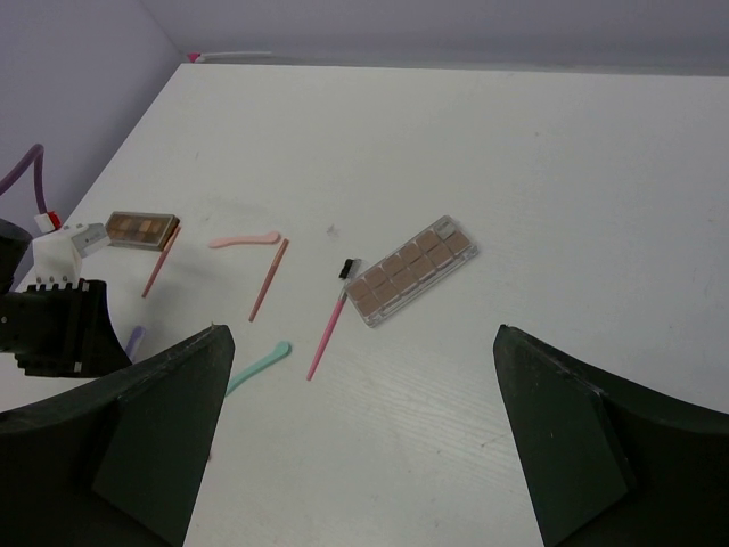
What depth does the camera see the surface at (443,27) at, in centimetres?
55.2cm
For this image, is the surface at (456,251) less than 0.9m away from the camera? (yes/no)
yes
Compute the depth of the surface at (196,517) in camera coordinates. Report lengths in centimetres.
40.5cm
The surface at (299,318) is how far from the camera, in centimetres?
46.7cm
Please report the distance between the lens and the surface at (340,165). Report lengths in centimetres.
55.0cm
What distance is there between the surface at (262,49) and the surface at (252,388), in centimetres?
56.7cm
